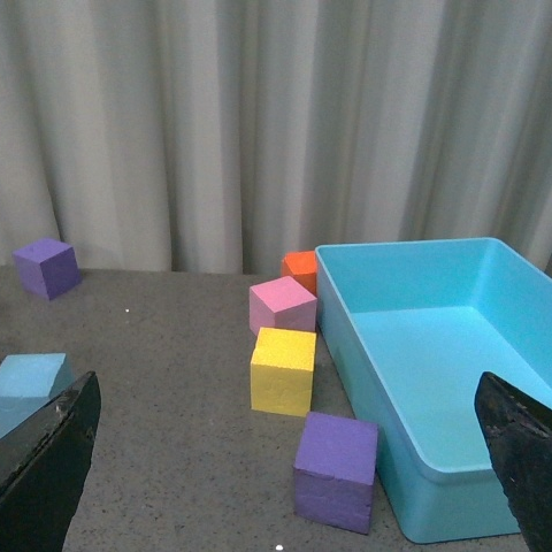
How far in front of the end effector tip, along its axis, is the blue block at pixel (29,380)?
About 9 in along the axis.

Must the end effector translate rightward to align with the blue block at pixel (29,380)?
no

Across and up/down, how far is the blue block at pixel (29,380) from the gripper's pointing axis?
You'd move 8 in to the left and 8 in down.

